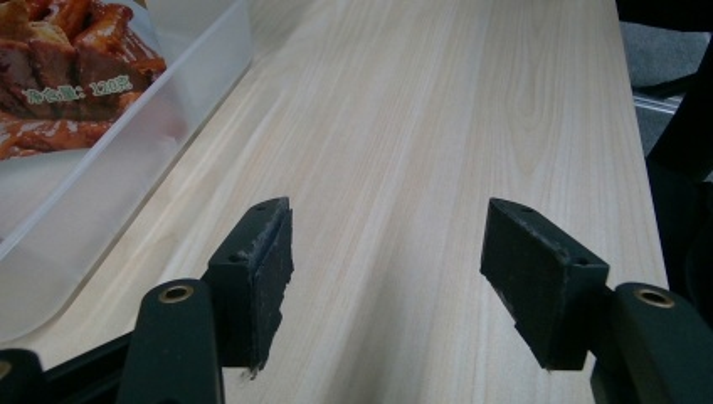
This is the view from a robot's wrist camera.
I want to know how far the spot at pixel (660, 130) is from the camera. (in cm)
115.2cm

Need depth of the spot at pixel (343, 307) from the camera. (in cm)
16.2cm

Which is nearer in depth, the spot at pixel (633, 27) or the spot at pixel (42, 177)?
the spot at pixel (42, 177)

